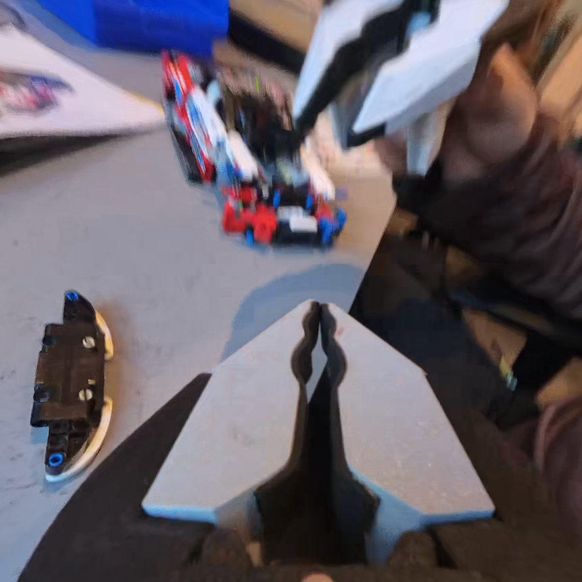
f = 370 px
Estimate the distance between the camera and the surface at <387, 113>.
14.2 cm
How far do you reckon the surface at <469, 401> is from the surface at <387, 113>?
28.6 cm
At what distance from the camera does the surface at <216, 101> appear?
39.2 cm
